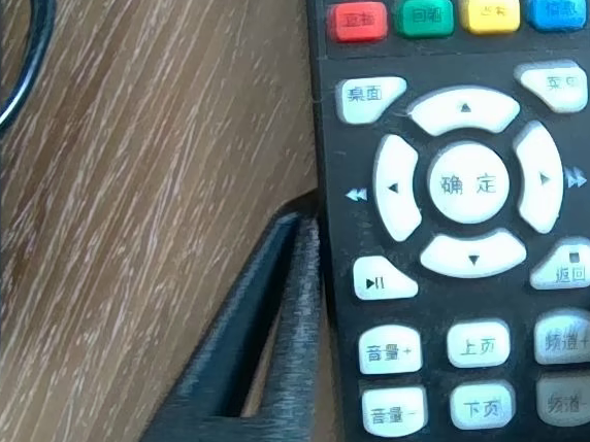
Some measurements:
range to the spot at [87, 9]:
13.4 cm.
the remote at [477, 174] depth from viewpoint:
8.9 cm.
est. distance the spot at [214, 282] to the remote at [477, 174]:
6.8 cm.
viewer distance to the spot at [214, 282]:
14.1 cm.
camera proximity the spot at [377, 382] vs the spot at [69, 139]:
The spot at [377, 382].
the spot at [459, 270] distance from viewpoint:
9.0 cm.
